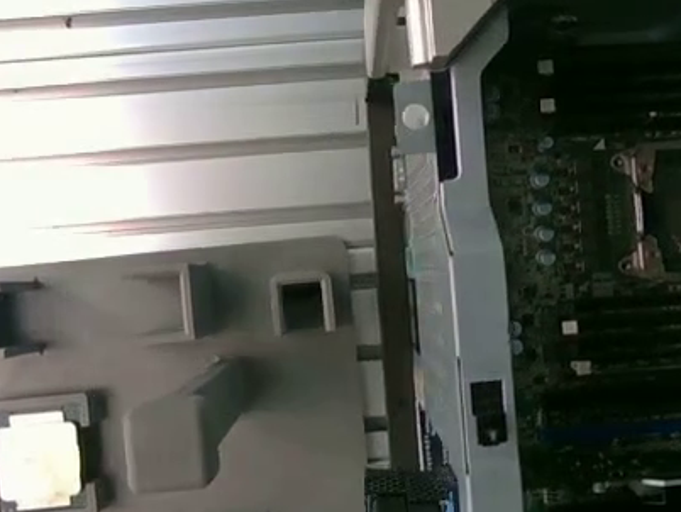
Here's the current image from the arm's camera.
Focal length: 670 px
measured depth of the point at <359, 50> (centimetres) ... 37.7
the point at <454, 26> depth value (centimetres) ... 21.0
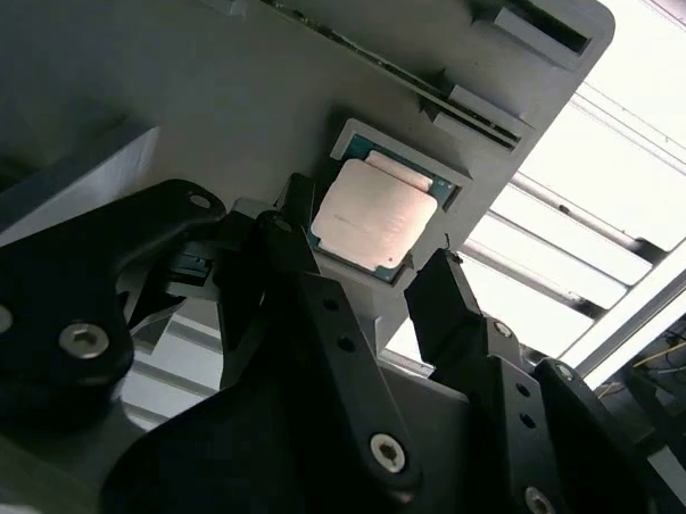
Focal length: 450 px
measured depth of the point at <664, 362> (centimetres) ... 133.0
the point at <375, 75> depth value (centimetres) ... 17.2
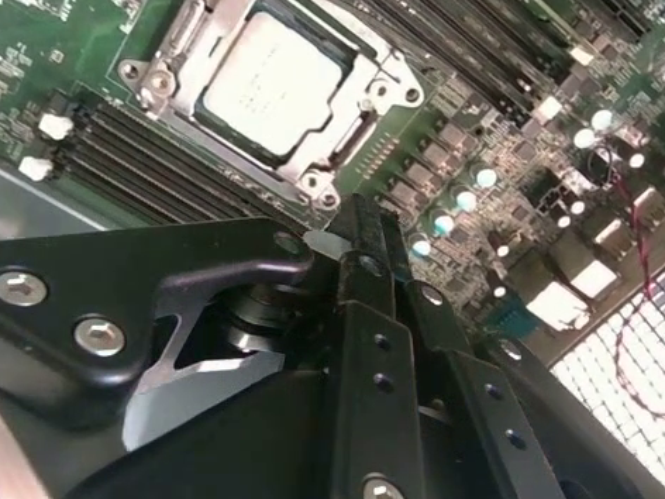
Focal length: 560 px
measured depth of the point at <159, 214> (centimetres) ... 24.5
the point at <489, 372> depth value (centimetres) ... 9.7
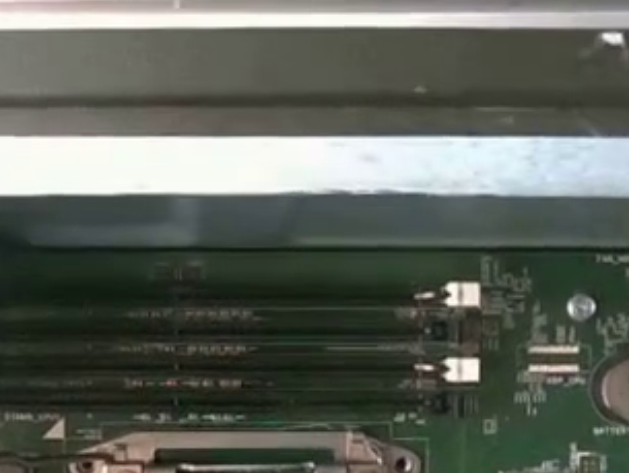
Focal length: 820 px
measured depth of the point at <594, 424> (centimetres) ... 25.2
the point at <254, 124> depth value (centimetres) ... 9.6
